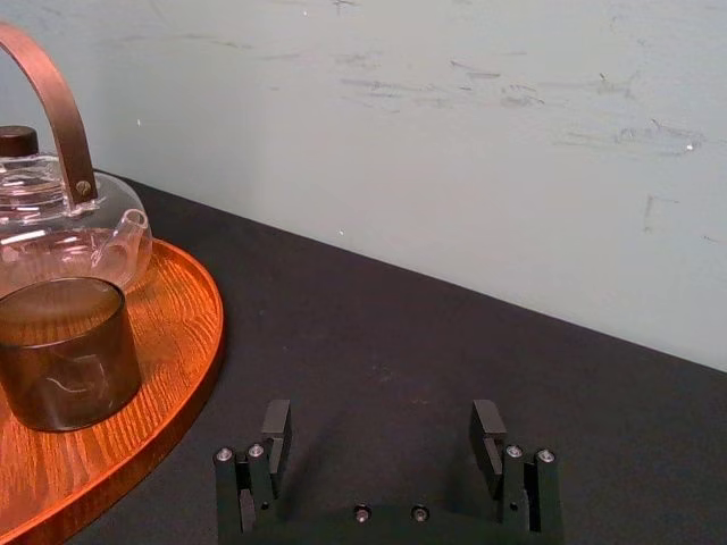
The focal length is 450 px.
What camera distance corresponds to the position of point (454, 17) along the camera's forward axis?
325 mm

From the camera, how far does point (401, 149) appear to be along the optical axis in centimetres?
38.7

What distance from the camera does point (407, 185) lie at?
39.8 cm

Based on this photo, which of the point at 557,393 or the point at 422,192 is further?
the point at 422,192

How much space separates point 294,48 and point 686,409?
411 millimetres

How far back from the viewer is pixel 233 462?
0.148m

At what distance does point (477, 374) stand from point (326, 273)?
169mm

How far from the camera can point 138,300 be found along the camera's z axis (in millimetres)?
352

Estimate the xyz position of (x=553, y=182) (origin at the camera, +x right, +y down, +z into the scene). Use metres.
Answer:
(0.143, -0.074, 0.340)

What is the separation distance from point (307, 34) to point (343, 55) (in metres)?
0.039

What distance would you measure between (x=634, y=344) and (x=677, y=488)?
13.2 cm

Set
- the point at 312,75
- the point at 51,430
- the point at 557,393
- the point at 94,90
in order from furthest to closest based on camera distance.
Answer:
the point at 94,90, the point at 312,75, the point at 557,393, the point at 51,430

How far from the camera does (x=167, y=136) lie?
1.679ft

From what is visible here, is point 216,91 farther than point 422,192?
Yes

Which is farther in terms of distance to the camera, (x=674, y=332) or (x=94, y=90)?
(x=94, y=90)

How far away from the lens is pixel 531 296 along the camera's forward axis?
387mm

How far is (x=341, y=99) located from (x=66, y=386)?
11.87 inches

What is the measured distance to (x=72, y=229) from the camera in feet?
0.959

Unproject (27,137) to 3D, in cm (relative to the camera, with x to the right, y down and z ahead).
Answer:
(-22.5, -9.4, 29.4)

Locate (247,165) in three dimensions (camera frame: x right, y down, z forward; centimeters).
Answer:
(-12.6, -12.1, 47.3)

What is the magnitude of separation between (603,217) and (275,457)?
0.297m

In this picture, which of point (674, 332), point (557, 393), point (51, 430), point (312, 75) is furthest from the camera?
point (312, 75)

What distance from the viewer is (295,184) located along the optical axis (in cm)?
45.4
